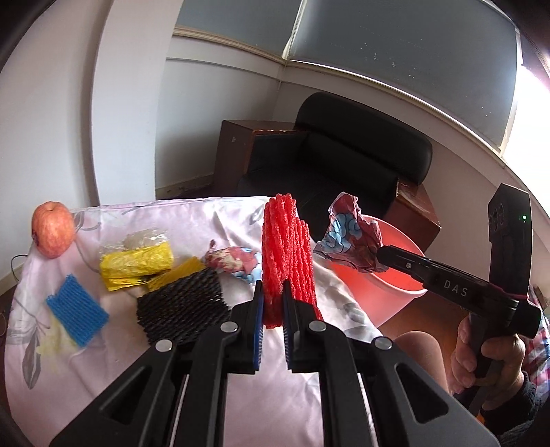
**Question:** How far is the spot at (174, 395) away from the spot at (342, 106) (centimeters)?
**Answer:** 128.5

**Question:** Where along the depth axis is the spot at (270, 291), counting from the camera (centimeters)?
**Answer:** 11.0

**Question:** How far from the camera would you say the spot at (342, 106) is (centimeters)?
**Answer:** 99.1

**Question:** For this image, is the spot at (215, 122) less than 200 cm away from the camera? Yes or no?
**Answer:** Yes

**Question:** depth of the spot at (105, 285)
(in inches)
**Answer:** 7.8

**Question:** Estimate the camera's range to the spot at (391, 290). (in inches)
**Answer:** 10.8

